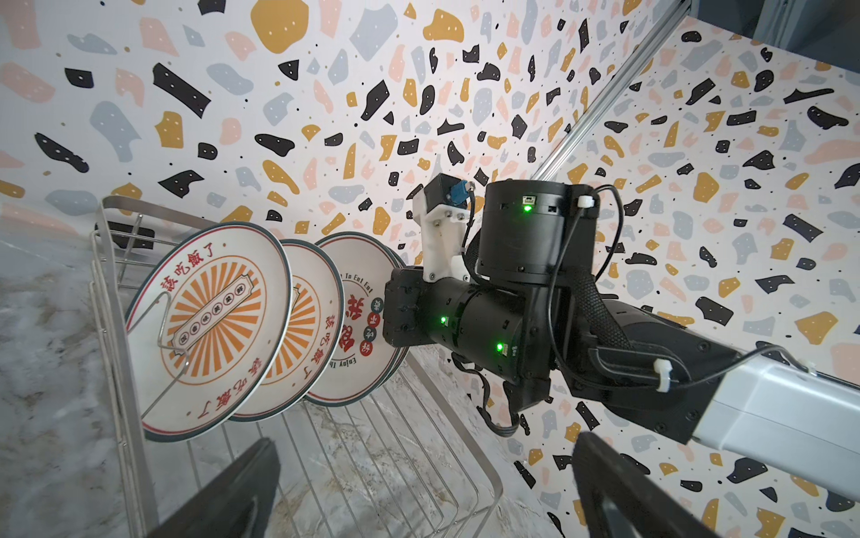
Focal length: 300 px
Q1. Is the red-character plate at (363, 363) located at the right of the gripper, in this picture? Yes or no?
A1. No

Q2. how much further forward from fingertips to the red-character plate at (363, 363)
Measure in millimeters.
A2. 221 mm

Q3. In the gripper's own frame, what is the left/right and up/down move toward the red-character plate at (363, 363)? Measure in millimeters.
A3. Left: 71 mm, then down: 153 mm

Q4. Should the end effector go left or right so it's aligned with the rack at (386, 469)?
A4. Left

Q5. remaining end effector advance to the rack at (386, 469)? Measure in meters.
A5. 0.197 m

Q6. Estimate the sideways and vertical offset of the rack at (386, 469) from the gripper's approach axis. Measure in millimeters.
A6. Left: 48 mm, then down: 303 mm

